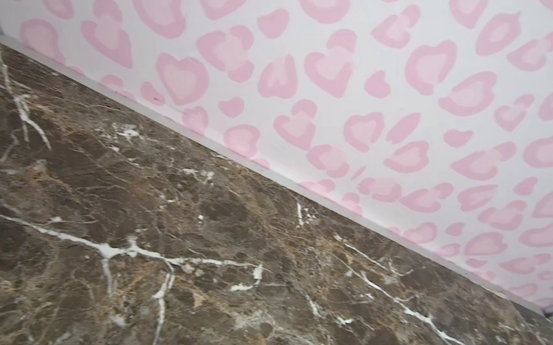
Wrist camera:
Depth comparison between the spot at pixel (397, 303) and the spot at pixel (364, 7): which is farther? spot at pixel (397, 303)
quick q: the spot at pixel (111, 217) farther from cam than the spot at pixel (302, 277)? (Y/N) N
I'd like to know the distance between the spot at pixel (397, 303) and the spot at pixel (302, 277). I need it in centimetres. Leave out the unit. 17.0
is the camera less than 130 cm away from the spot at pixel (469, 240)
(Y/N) Y
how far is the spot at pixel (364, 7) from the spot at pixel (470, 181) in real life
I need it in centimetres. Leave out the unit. 31.6
